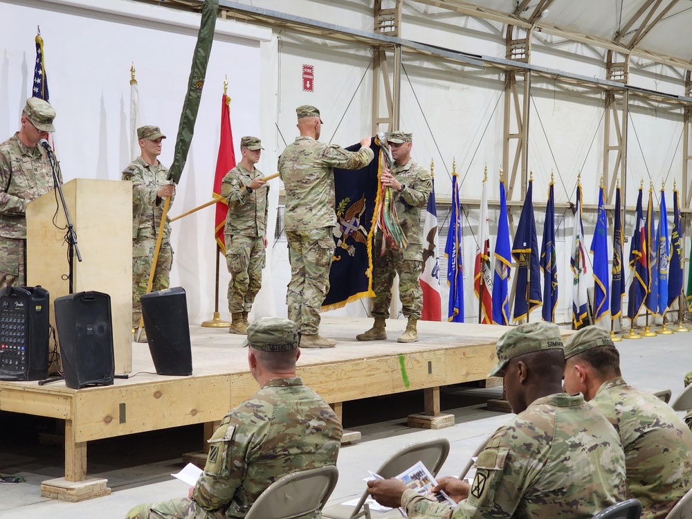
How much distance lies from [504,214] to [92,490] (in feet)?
26.9

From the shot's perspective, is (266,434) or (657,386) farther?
(657,386)

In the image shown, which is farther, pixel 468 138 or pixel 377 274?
pixel 468 138

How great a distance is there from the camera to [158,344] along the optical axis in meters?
5.01

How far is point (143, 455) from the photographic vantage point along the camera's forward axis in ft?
18.9

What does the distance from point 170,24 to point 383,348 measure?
360 cm

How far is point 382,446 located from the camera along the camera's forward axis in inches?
237

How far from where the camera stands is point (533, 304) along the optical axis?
40.4 ft

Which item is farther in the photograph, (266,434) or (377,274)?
(377,274)

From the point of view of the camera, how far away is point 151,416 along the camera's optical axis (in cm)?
480

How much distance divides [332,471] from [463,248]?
9.95 m

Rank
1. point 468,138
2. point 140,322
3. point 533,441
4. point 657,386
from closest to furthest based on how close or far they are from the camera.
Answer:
point 533,441 → point 140,322 → point 657,386 → point 468,138

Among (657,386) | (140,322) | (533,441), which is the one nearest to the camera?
(533,441)

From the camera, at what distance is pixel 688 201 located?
16.9m

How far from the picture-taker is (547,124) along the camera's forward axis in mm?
13977

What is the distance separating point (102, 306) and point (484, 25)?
375 inches

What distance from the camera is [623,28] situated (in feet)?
49.2

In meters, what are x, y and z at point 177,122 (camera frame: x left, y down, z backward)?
(1.48, -1.20, -8.15)

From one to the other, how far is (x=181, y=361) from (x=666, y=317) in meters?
13.5

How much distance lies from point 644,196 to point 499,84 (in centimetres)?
453

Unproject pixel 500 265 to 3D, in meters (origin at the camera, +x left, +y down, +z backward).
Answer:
(-2.02, 0.08, -12.11)

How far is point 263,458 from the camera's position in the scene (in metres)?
2.79

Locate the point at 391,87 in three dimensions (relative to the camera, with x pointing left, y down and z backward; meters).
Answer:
(-0.56, -2.14, -11.49)
